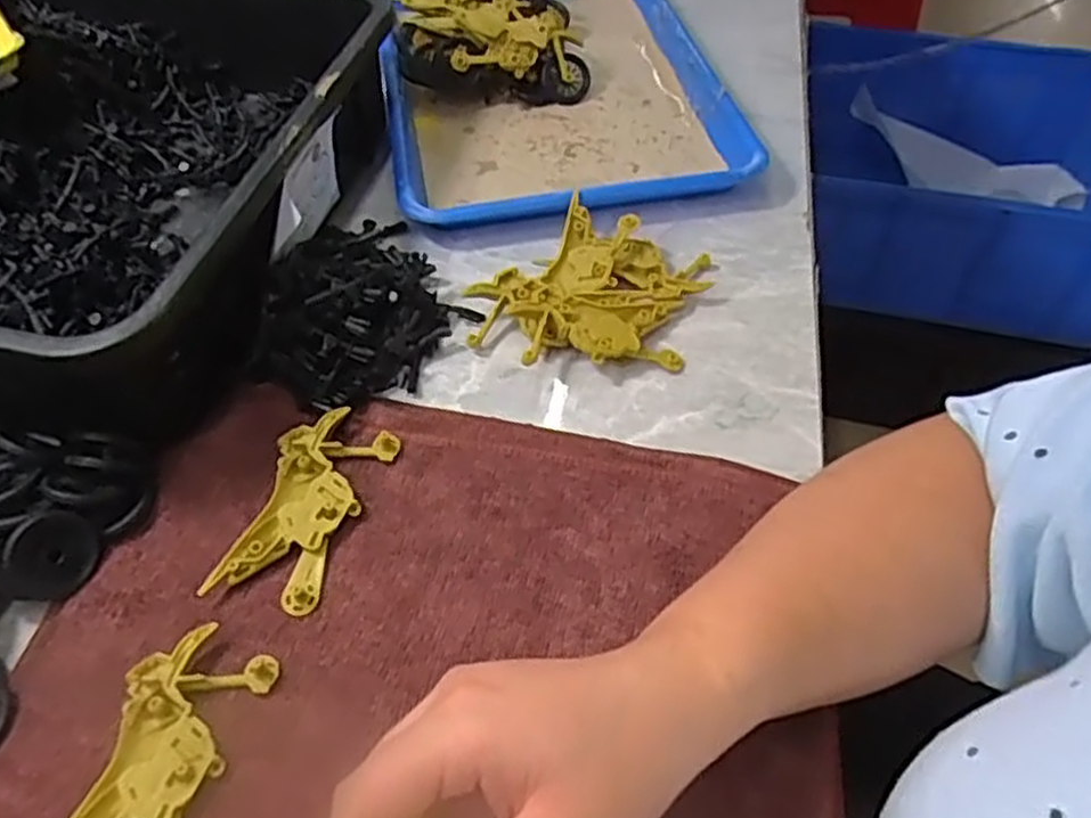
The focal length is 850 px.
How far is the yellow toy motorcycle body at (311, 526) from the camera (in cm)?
40.6
